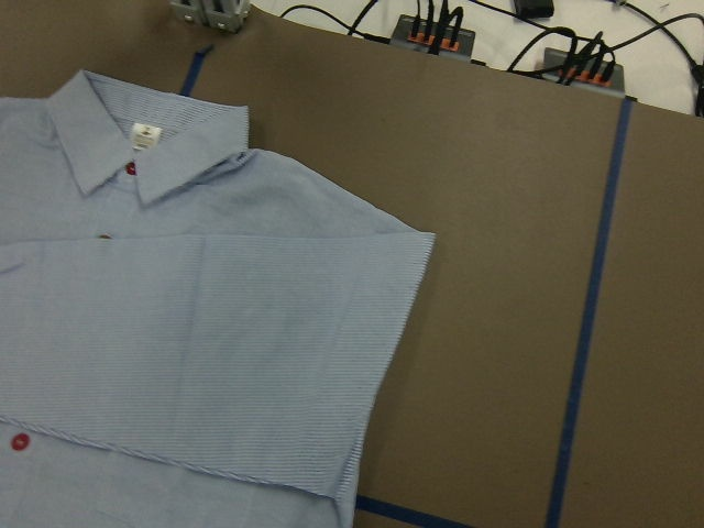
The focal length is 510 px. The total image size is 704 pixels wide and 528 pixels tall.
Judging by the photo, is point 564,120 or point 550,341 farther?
point 564,120

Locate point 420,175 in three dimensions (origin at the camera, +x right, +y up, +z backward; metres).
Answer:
(0.060, 0.078, -0.456)

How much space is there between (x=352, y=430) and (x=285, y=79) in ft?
1.051

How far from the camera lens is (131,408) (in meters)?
0.395

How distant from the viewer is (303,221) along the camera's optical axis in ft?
1.447

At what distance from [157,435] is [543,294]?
0.331 metres

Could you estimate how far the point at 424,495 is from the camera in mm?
388

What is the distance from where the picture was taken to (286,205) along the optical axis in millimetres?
444

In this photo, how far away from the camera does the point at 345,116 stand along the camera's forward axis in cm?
47.0

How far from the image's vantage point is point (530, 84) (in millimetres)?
481

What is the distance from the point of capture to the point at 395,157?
46.0 centimetres

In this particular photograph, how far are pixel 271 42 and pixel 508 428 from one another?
16.02 inches

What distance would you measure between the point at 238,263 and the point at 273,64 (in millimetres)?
197

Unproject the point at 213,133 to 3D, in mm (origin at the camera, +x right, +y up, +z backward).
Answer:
(-123, 114, -449)

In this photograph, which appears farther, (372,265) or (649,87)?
(649,87)

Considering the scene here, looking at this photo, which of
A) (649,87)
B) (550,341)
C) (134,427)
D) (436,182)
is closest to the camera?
(134,427)

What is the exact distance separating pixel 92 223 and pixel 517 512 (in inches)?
16.40

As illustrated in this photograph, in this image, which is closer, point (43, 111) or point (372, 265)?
point (372, 265)

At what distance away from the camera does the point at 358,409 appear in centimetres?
40.0

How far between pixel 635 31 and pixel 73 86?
63.1cm

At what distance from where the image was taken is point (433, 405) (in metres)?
0.405

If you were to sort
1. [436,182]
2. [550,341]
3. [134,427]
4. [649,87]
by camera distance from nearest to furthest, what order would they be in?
[134,427]
[550,341]
[436,182]
[649,87]

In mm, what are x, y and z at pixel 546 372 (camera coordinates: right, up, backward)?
(156, -89, -413)
